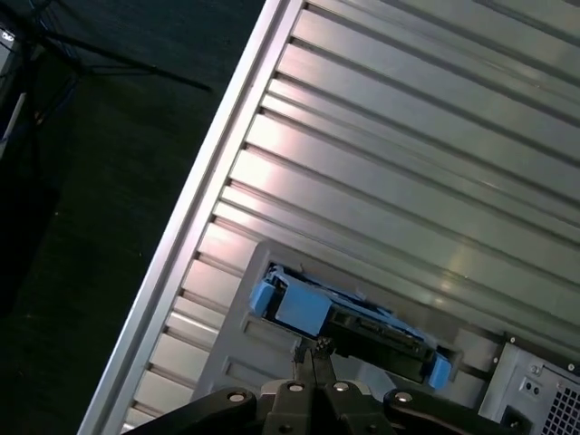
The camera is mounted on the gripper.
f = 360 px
What depth would a depth sensor at the camera report for the disk located at (349, 317)? Tell me briefly. Answer: The camera depth at the disk located at (349, 317) is 20.5cm.
i need the depth for the surface at (57, 361)
Tell me briefly. Answer: Measured from the camera, the surface at (57, 361) is 116.1cm away.
In this picture, how far from the camera is the surface at (302, 208)? Use a full sentence. Answer: Relative to the camera, the surface at (302, 208) sits at a depth of 36.1cm.
